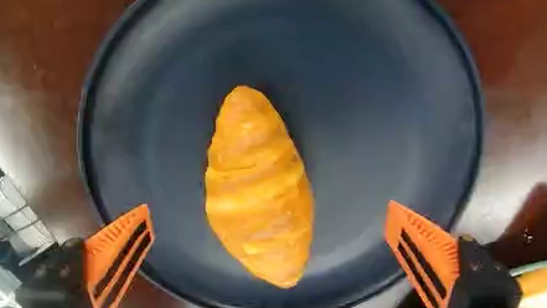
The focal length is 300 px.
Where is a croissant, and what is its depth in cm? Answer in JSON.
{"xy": [259, 186], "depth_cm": 16.2}
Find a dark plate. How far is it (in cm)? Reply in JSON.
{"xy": [381, 93], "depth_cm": 18.4}
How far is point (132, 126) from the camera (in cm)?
18.6
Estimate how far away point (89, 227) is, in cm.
22.0
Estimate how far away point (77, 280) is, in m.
0.116
